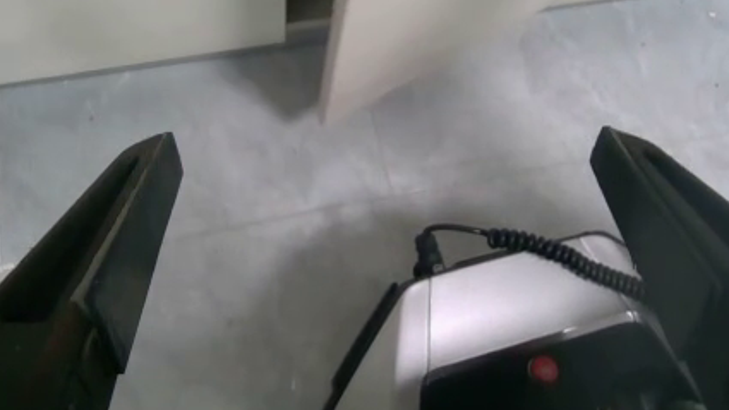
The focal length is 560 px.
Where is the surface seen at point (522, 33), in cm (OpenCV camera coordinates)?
(27.5, -30.0, 96.8)

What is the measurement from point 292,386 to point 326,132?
0.375 m

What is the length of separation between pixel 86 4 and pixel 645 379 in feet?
2.304

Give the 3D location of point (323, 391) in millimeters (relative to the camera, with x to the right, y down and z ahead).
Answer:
(-57, 256, 781)

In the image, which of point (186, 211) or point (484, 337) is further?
point (186, 211)

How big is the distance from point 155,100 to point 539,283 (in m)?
0.605

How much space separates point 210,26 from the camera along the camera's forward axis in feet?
2.217

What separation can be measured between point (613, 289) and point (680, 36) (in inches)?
25.40

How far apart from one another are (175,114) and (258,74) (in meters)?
0.141

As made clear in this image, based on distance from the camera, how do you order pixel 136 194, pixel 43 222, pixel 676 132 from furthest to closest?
pixel 676 132, pixel 43 222, pixel 136 194

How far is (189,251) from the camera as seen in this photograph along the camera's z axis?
796 millimetres

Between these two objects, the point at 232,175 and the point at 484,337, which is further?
the point at 232,175

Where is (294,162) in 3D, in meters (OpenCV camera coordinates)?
(-0.108, -0.066, 0.851)

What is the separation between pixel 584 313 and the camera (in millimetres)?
606

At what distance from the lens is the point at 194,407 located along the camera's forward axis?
753 mm

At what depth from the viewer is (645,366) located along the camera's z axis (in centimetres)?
59.4

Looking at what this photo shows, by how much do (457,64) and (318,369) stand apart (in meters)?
0.534

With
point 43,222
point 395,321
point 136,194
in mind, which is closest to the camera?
point 136,194

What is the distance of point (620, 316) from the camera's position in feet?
2.004

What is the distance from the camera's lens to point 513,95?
36.80 inches

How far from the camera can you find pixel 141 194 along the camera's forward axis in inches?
6.83

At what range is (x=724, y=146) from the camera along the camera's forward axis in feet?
3.178

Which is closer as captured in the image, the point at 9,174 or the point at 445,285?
the point at 445,285
